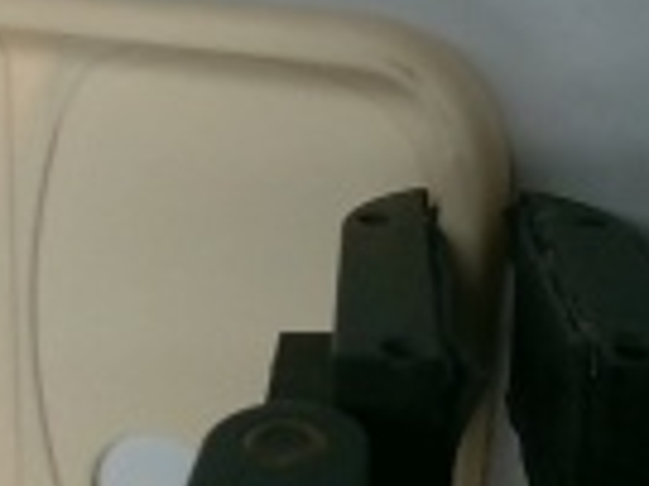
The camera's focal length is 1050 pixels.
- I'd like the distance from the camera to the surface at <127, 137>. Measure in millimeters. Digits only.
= 117
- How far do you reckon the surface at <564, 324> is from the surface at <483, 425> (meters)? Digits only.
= 0.041
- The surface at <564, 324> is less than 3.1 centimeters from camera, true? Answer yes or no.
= no
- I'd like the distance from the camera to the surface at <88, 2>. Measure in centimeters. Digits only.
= 11.1
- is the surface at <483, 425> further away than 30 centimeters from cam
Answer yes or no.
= no
